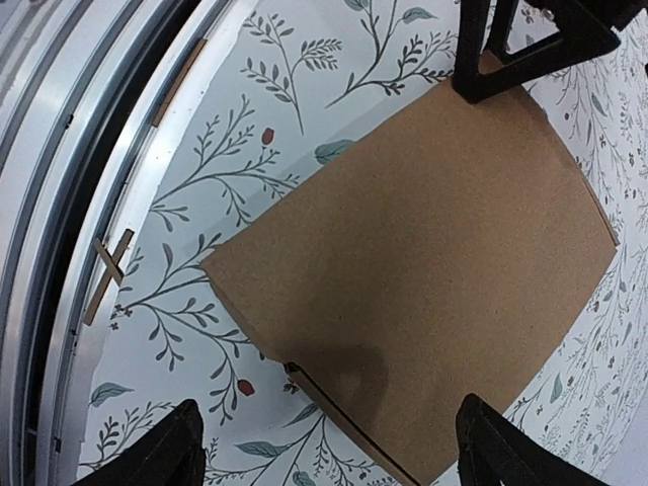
[request] What's the left-right separation from the fingertips to the box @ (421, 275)?
[reply] right 3.7 cm
[request] What's the along-axis gap between the gripper tips and the box?
[reply] about 5.1 cm
